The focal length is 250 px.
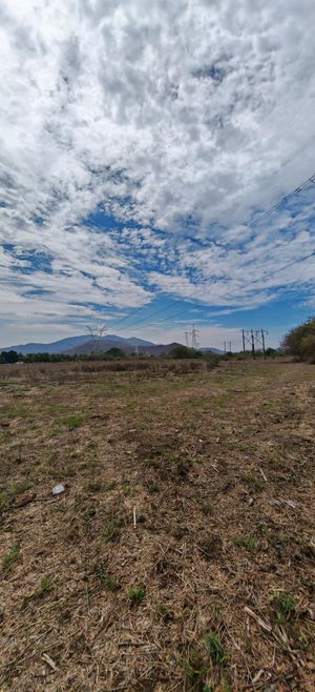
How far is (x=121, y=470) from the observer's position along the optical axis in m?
4.41

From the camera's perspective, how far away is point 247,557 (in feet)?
8.07

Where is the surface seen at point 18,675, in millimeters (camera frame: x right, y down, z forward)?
(-904, 2138, 1602)

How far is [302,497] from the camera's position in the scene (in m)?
3.46

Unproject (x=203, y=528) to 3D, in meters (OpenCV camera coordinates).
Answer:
(0.54, 2.15, 2.91)

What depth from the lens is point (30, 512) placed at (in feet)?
11.0

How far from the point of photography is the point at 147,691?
1.51m

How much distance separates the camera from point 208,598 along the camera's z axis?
2.07m

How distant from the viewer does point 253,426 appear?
6.55 m

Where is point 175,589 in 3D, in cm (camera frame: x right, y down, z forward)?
(16, 214, 217)

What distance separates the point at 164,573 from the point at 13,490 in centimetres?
283

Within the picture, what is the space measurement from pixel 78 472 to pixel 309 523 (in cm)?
354

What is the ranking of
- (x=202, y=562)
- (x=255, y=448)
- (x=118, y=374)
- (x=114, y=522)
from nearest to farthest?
(x=202, y=562) < (x=114, y=522) < (x=255, y=448) < (x=118, y=374)

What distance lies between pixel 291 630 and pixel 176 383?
14.4m

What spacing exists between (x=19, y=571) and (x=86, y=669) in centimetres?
119

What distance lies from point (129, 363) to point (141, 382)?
46.4 ft

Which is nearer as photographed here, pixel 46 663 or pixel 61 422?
pixel 46 663

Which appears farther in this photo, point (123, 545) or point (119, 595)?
point (123, 545)

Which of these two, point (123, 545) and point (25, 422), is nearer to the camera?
point (123, 545)

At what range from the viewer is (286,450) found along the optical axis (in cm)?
502

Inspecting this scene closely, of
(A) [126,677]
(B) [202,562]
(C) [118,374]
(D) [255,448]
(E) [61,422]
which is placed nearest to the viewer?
(A) [126,677]

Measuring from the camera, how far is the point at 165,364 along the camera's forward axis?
31.4 m

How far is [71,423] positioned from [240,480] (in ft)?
17.0
